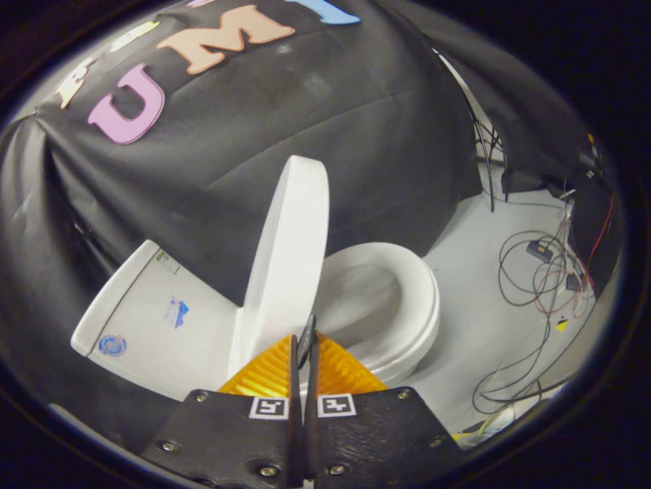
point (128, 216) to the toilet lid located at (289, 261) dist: 79 cm
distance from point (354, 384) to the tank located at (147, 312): 40 cm
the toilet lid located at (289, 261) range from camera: 13 cm
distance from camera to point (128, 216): 55 cm
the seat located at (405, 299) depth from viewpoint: 34 cm
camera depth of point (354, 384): 8 cm
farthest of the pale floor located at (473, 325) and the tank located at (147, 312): The pale floor
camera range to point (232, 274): 80 cm
